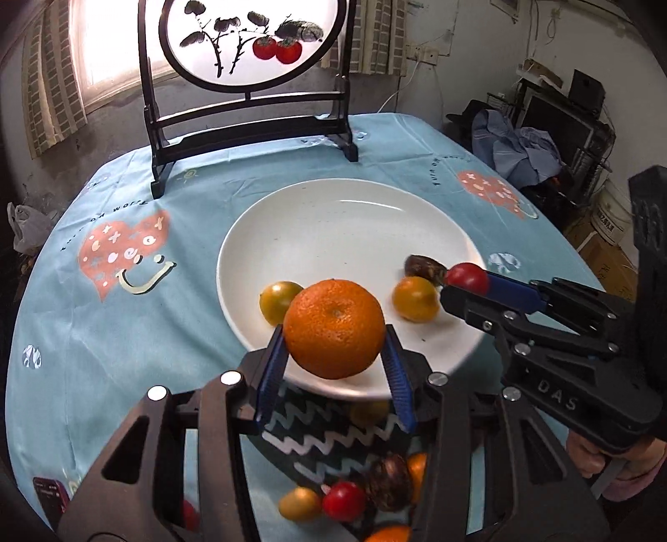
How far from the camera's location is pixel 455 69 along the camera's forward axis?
3.026ft

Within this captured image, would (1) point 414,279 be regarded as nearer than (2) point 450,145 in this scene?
Yes

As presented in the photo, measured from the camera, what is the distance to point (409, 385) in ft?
0.236

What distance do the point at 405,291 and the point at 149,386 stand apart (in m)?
0.231

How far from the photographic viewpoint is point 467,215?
32.1 cm

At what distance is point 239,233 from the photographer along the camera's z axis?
0.779 ft

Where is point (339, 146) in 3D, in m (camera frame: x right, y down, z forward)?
(0.011, -0.229, 0.461)

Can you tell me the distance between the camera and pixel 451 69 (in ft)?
3.027

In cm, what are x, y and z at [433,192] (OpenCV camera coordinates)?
(15.0, -10.8, 35.5)

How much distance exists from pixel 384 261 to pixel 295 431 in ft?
0.599

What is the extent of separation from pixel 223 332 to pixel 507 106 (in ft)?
5.162

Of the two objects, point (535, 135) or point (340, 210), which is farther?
point (535, 135)

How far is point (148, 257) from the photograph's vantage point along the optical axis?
0.803ft

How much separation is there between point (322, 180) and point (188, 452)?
316 millimetres

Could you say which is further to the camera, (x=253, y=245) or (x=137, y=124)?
(x=137, y=124)

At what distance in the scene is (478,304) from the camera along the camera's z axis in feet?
0.404

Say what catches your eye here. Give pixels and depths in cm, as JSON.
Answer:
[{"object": "white plate", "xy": [350, 225], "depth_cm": 29.2}, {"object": "orange", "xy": [334, 328], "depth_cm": 9.7}, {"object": "blue tablecloth", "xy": [125, 325], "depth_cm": 18.6}]

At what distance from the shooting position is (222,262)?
0.680 ft
